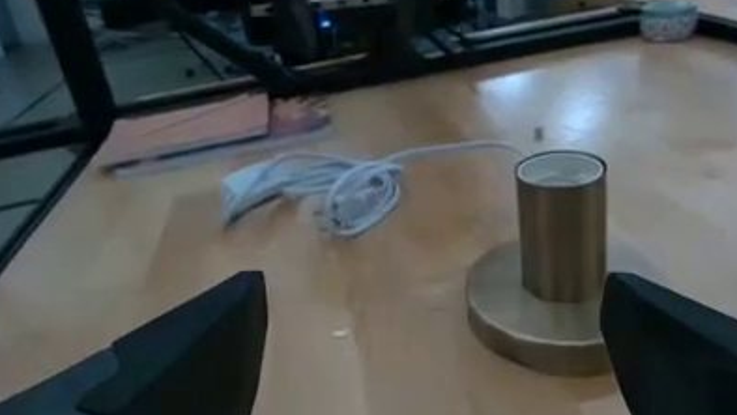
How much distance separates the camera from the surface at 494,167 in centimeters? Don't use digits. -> Forty-seven centimetres.
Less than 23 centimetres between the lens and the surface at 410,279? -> No.
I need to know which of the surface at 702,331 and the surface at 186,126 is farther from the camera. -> The surface at 186,126.
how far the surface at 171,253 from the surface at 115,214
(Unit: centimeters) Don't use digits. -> Eleven centimetres.
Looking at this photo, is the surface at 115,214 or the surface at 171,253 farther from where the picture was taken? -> The surface at 115,214.
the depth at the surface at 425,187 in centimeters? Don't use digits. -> Forty-six centimetres.
